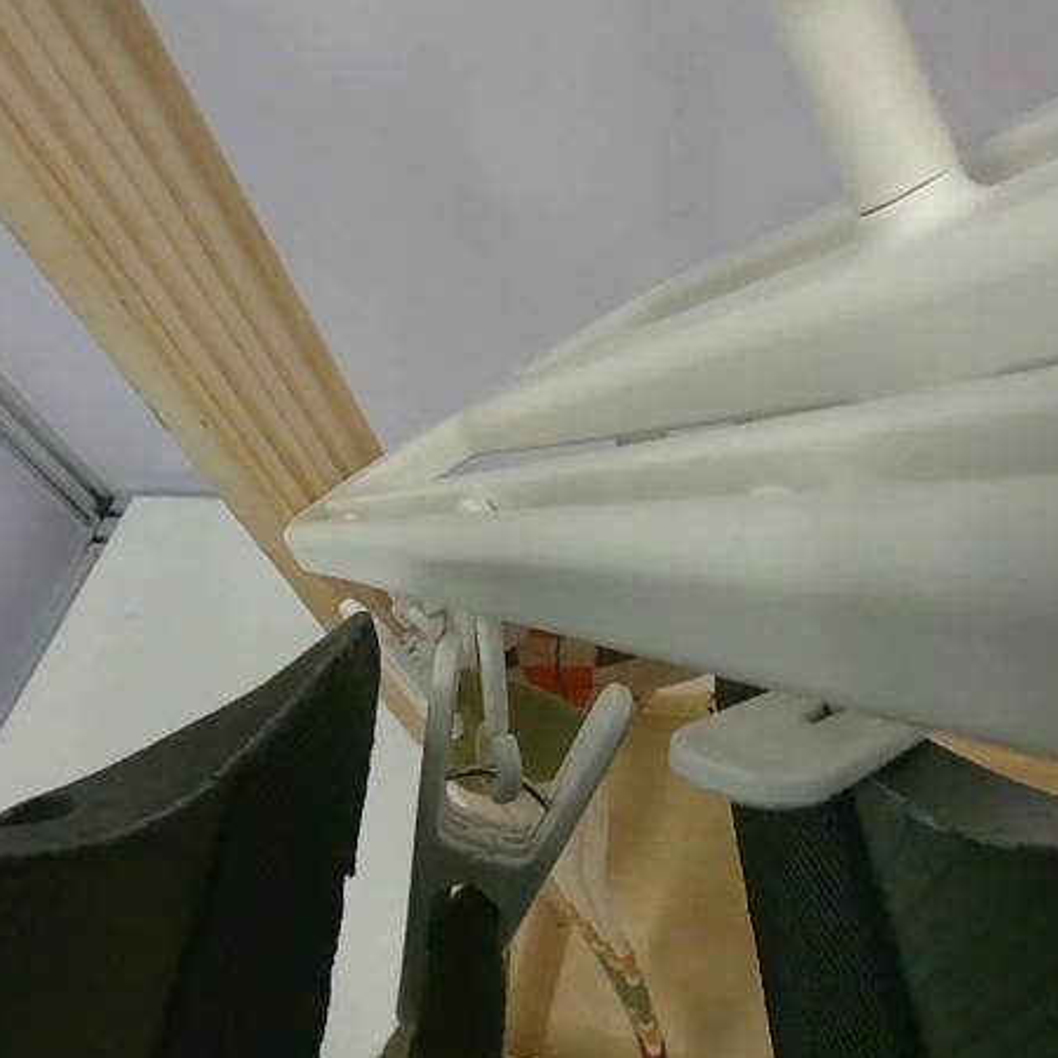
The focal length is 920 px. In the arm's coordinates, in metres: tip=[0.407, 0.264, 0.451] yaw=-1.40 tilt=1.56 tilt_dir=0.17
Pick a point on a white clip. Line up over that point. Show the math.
White clip: pixel (466, 845)
Going straight down, the gripper lands at: (541, 633)
Offset right in the image ≈ -0.011 m
Offset up in the image ≈ -0.033 m
Image right, in the arm's axes = (cos(yaw), sin(yaw)) = (cos(-1.40), sin(-1.40)) = (0.170, -0.985)
Image up, in the arm's axes = (-sin(yaw), cos(yaw)) = (0.985, 0.170)
Move = offset right * image right + offset up * image up = -0.011 * (0.170, -0.985) + (-0.033) * (0.985, 0.170) = (-0.034, 0.005) m
Target = tip + move = (0.407, 0.264) + (-0.034, 0.005) = (0.373, 0.269) m
Distance to move = sqrt((-0.034)^2 + 0.005^2) = 0.034 m
Lined up before the move (within 0.02 m)? 0.034 >= 0.02, so no
